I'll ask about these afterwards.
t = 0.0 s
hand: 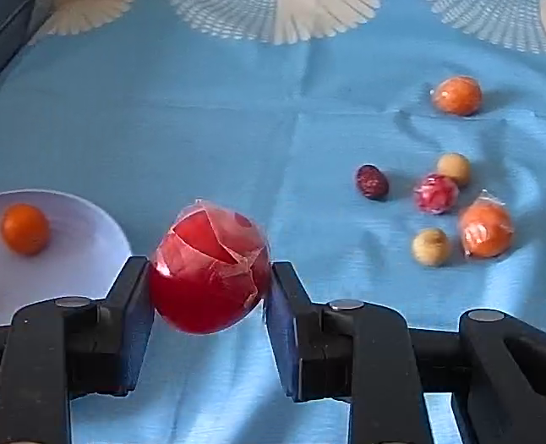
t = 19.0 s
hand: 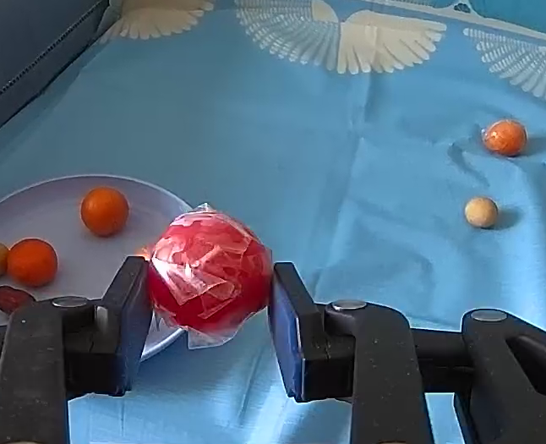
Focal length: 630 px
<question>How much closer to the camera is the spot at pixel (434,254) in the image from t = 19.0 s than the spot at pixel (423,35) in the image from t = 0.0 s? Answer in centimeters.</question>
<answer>12.9 cm.</answer>
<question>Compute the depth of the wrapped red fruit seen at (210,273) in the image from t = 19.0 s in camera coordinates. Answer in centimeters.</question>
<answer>Around 13.0 cm.</answer>
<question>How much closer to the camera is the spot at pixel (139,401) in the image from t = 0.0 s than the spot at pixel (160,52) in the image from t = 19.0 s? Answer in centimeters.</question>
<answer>33.7 cm.</answer>
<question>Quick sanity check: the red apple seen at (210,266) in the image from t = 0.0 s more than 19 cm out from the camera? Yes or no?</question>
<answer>No.</answer>
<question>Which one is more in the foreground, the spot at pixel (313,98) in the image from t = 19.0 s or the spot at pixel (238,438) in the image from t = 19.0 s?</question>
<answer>The spot at pixel (238,438) in the image from t = 19.0 s.</answer>
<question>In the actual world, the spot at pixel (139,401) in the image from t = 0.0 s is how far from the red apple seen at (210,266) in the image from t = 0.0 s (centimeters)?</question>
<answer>Around 28.2 cm.</answer>
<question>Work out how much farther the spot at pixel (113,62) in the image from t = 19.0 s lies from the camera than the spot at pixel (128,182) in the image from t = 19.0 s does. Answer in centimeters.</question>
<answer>Around 18.4 cm.</answer>
